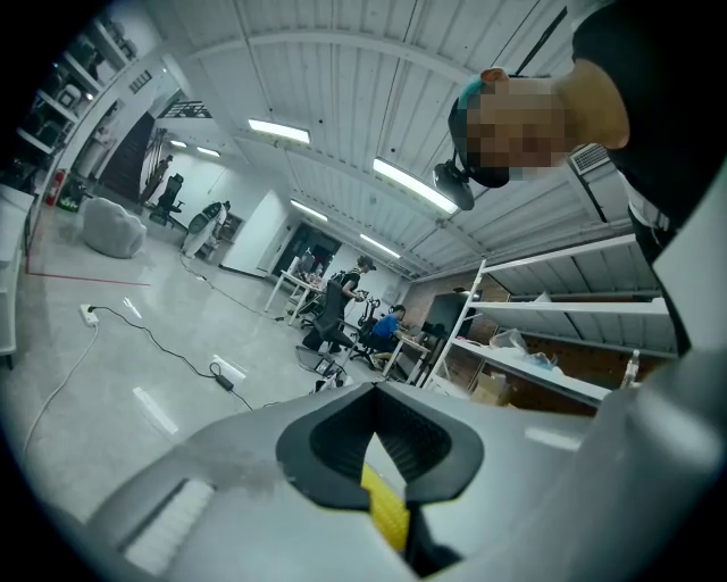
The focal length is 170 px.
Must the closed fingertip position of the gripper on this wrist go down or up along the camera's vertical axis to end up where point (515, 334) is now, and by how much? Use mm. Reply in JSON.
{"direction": "down", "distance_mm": 236}

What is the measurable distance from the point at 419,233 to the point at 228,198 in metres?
4.351

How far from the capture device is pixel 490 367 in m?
1.591

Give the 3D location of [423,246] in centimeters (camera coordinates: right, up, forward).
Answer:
(122.6, 111.3, 370.9)

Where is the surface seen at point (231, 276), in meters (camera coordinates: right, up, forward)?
(-2.867, 0.388, 3.022)

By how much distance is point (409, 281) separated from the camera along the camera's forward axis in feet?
15.896

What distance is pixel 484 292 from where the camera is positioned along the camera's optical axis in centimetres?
227.8

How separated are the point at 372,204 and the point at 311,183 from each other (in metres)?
1.487

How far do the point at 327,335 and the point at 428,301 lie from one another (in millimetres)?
2797

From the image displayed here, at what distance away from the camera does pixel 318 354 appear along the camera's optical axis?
2.060m

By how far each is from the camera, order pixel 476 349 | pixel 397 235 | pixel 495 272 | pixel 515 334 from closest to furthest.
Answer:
1. pixel 515 334
2. pixel 476 349
3. pixel 495 272
4. pixel 397 235

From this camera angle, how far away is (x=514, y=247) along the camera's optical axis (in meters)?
1.886

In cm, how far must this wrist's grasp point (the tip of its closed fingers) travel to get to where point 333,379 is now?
102.9

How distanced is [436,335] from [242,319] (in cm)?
247.1

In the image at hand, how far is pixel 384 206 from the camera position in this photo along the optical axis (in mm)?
3054

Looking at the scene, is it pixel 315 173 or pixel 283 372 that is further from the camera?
pixel 315 173

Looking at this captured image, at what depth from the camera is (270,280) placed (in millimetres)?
4640

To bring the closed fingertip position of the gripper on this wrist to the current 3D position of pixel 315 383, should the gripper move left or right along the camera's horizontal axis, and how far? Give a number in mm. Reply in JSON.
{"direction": "left", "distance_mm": 479}

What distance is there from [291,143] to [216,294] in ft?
8.829

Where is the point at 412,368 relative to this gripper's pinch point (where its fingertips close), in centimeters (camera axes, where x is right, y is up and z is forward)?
(79.0, -128.0, 282.0)

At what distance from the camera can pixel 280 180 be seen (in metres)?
3.366

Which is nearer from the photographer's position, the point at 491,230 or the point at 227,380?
the point at 227,380

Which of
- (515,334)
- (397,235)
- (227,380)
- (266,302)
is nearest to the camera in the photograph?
(227,380)

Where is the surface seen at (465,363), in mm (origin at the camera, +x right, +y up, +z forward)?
(1227, -865, 1947)

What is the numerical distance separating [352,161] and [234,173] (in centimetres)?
316.6

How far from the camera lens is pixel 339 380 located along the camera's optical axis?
1.014 metres
